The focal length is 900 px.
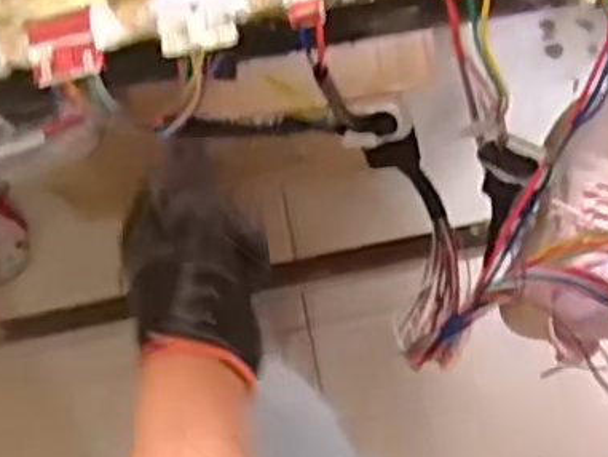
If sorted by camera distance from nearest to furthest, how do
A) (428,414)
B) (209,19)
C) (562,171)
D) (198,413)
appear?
(209,19) < (198,413) < (562,171) < (428,414)

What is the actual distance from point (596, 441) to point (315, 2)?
2.748ft

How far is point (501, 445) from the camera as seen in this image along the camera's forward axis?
3.506 feet

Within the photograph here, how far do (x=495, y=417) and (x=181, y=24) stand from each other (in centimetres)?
84.2

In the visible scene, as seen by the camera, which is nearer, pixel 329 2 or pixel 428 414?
pixel 329 2

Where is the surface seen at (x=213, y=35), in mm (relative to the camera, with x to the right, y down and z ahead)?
(-33, -71, 337)

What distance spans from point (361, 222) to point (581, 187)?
374 mm

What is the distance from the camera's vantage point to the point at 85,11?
1.133 feet

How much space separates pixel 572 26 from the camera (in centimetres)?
118.6

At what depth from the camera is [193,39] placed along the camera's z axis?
0.336 m

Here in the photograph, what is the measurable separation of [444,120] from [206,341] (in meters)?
0.727

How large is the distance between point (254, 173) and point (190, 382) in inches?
28.49

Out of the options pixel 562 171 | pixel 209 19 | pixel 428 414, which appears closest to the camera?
pixel 209 19

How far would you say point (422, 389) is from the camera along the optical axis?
111.5 centimetres

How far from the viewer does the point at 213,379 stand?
41.3 cm

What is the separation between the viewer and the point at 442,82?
1.043 metres

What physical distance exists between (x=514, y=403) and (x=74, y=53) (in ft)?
2.747

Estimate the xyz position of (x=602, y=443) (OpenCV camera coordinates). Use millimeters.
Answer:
(346, 251, 1025)

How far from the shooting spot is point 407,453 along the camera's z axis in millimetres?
1123

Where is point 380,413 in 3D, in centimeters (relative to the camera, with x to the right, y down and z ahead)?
(9.7, 23.0, 113.5)

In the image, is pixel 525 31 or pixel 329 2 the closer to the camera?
pixel 329 2

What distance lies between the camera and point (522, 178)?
506 mm
